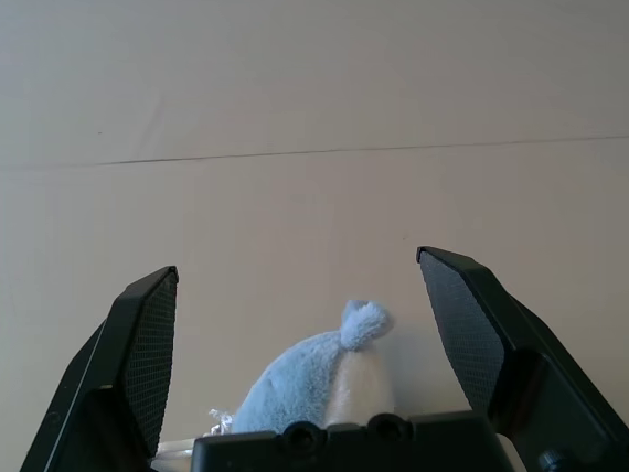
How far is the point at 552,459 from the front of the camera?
0.069m

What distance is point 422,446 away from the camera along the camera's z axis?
0.062 meters

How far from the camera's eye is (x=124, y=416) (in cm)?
8.2

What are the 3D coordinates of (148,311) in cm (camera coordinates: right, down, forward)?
(-3.9, 1.8, 9.9)

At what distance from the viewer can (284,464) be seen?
2.34 inches

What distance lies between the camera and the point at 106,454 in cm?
8.1

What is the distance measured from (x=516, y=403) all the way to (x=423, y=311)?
7.42 inches

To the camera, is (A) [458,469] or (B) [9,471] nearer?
(A) [458,469]

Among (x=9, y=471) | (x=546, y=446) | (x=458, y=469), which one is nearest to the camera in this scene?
(x=458, y=469)

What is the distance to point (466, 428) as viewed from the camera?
0.064 m

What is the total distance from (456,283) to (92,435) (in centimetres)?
8.5

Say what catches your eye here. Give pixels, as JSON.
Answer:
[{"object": "pouch", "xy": [316, 385]}]

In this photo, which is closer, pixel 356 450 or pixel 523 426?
pixel 356 450

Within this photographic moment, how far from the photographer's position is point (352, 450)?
61mm

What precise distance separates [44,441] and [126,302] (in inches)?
1.42

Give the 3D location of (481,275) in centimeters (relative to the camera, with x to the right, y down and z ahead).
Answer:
(4.0, 0.9, 10.4)

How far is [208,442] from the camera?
6.3 centimetres
